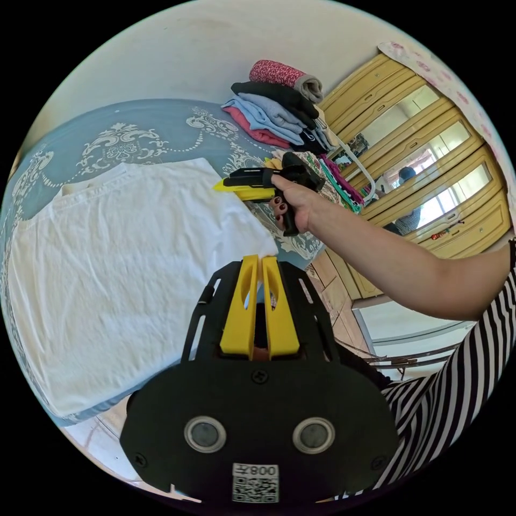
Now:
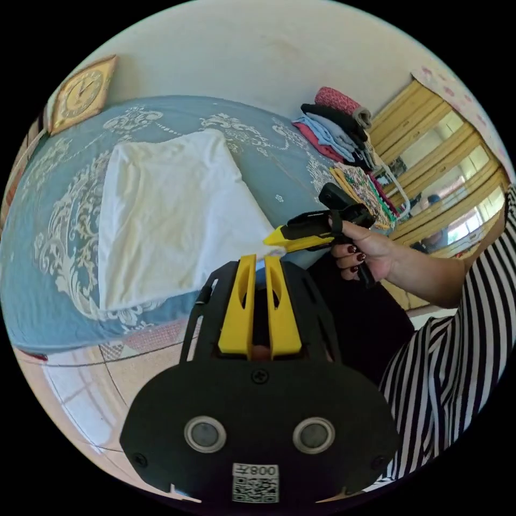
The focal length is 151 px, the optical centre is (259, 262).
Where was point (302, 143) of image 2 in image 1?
[229, 132]
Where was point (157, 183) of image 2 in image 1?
out of view
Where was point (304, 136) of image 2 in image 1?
[235, 121]
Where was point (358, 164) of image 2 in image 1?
[308, 147]
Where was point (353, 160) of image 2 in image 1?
[302, 143]
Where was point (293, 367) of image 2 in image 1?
on the gripper
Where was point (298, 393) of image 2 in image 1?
on the gripper
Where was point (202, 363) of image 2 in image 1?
on the gripper
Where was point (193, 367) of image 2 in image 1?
on the gripper
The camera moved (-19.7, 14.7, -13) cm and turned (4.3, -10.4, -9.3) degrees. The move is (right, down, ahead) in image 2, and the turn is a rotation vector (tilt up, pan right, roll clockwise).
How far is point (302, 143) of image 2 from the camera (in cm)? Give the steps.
Same point in image 1: (229, 132)
Lens distortion: too large to triangulate
Depth by eye ≈ 69.8 cm
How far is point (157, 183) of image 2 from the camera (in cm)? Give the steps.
Same point in image 1: out of view, so can't triangulate
Depth by eye ≈ 23.5 cm
